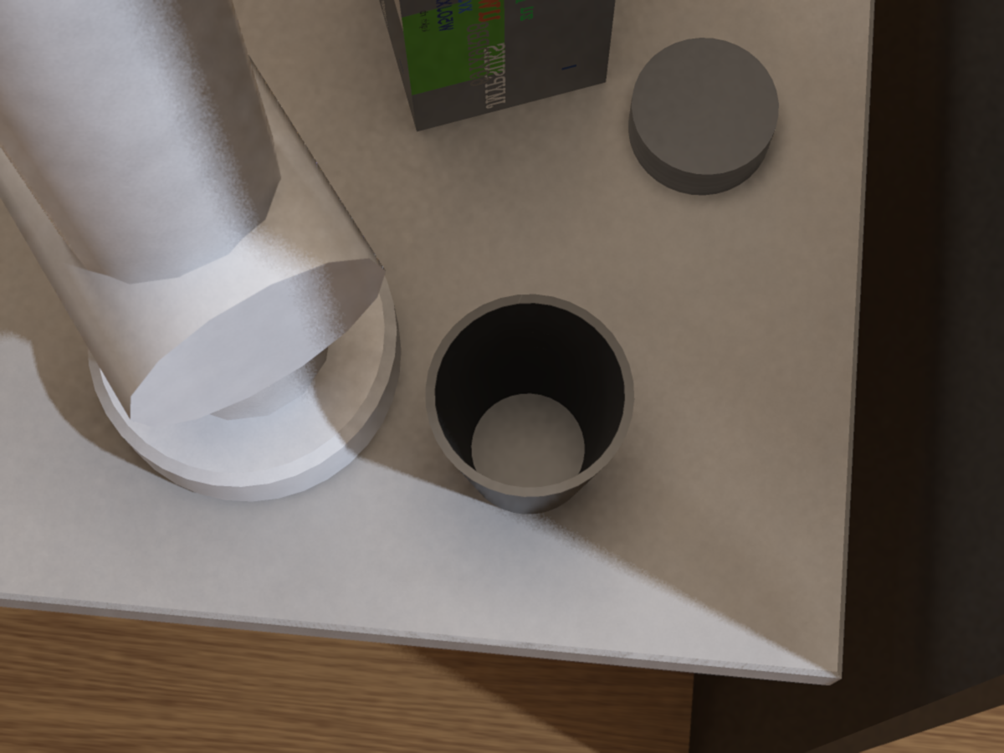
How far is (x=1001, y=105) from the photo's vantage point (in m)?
0.592

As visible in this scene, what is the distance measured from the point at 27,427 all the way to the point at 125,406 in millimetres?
177

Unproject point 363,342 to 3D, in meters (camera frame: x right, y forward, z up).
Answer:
(-0.049, 0.654, 0.012)

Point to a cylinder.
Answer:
(702, 115)

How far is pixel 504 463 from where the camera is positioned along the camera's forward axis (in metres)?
0.674

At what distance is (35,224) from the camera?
51.9cm

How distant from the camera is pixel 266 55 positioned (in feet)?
2.362

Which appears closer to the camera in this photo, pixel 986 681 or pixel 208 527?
pixel 986 681

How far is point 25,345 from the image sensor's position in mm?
691

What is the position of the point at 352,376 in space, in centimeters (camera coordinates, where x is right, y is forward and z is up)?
(-5.2, 65.1, 0.0)

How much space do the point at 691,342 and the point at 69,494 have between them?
0.234 meters

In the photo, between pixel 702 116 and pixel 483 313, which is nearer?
pixel 483 313

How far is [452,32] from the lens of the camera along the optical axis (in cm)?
63.6

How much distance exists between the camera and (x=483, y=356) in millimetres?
635

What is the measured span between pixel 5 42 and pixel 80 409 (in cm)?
34.4

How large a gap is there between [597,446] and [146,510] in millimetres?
167

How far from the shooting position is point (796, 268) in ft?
2.286

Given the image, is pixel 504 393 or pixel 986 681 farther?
pixel 504 393
